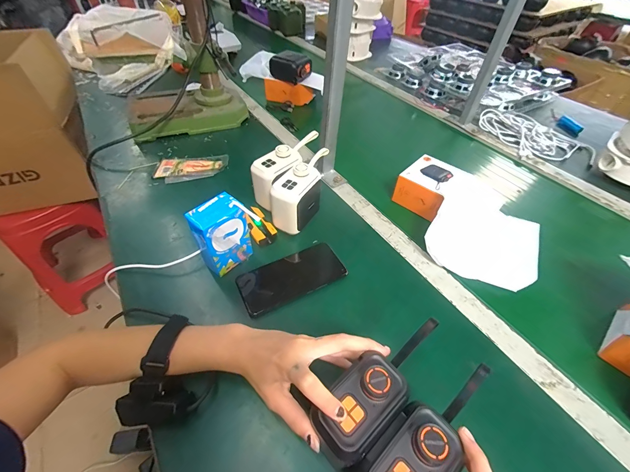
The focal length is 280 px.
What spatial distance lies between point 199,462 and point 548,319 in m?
0.524

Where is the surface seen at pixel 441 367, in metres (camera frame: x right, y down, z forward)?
(0.159, 0.165, 0.355)

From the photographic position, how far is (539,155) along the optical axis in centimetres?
67.7

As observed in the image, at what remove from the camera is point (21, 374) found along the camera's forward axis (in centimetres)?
27.3

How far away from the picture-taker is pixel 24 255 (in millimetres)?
1030

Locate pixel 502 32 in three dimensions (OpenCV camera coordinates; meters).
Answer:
(0.405, -0.439, 0.611)

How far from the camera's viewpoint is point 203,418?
30.3 cm

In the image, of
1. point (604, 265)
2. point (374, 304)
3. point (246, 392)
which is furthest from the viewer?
point (604, 265)

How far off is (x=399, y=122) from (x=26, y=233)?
55.41 inches

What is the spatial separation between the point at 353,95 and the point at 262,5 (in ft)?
2.619

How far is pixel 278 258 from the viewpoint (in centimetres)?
45.1

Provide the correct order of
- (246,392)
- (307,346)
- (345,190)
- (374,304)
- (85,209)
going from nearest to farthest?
(307,346) → (246,392) → (374,304) → (345,190) → (85,209)

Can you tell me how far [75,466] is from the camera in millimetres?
882

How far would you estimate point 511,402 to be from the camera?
333mm

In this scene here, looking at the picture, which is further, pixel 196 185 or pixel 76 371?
pixel 196 185

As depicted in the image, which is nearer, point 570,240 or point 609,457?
point 609,457

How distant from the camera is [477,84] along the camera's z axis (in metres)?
0.693

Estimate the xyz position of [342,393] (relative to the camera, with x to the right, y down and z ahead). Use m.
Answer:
(0.023, 0.137, 0.245)

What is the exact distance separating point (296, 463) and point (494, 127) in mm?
851

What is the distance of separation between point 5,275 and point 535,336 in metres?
2.158

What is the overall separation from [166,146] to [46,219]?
2.326 ft

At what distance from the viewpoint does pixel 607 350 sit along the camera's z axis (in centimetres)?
35.7
